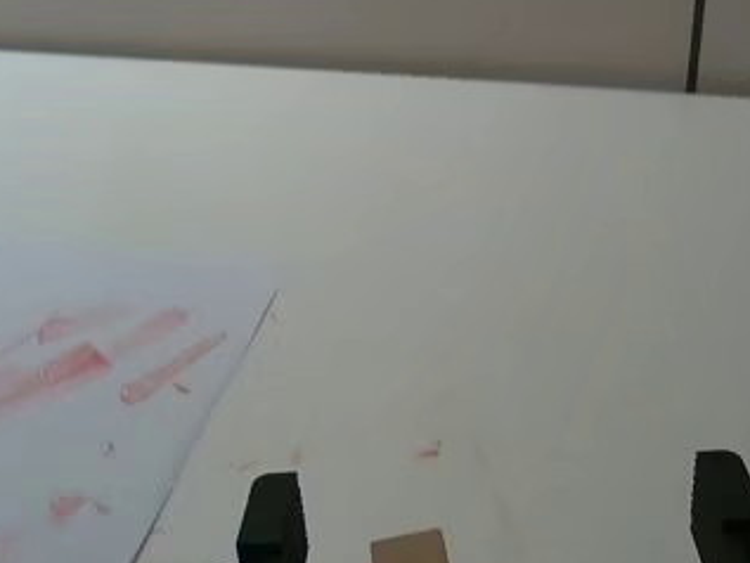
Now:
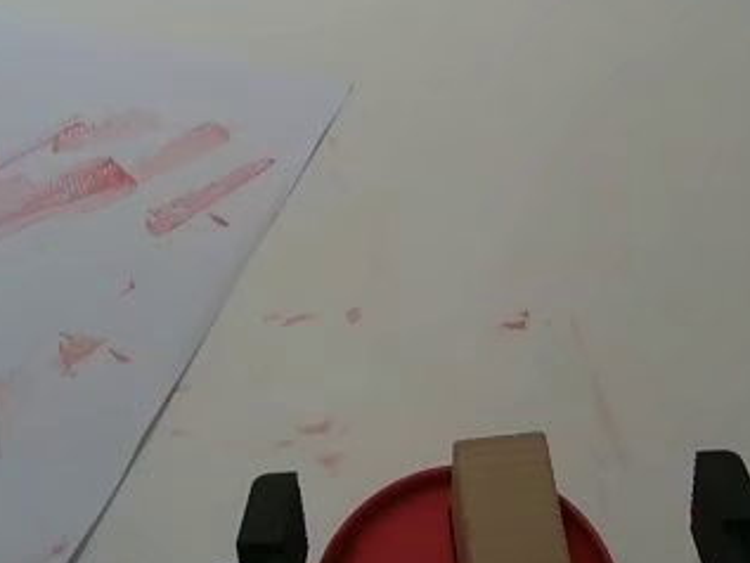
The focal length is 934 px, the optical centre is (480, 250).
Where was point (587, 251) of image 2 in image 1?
[487, 387]
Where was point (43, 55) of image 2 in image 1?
[26, 263]
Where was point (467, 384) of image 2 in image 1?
[393, 504]
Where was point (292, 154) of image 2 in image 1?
[239, 328]
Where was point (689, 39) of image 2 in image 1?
[564, 204]
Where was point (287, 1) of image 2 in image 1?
[230, 201]
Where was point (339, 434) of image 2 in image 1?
hidden
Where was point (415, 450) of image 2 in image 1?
out of view
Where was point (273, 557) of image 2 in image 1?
on the gripper
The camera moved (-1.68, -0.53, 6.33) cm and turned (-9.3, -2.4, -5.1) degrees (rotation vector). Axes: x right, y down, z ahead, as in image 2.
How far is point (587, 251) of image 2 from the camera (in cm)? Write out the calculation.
Same point in image 1: (487, 387)
Lens distortion: small
With the camera's turn undone = (487, 387) rotated by (9.3, 2.4, 5.1) degrees = (521, 236)
Disparity in x = 521 - 587 = -66 px
Pixels from centre = 521 - 480 = 41 px
Depth = (focal length * move right - pixels from centre * move ahead) / disparity = (934 * (-1.68) - 41 * 6.33) / (-66) = (-1569.12 - 259.53) / (-66) = -1828.65 / (-66) = 27.7 cm
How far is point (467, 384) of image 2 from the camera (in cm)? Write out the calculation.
Same point in image 1: (393, 504)
Lens distortion: small
With the camera's turn undone = (393, 504) rotated by (9.3, 2.4, 5.1) degrees = (419, 340)
Disparity in x = 419 - 467 = -48 px
Pixels from centre = 419 - 480 = -61 px
Depth = (focal length * move right - pixels from centre * move ahead) / disparity = (934 * (-1.68) - (-61) * 6.33) / (-48) = (-1569.12 - (-386.13)) / (-48) = -1182.99 / (-48) = 24.6 cm
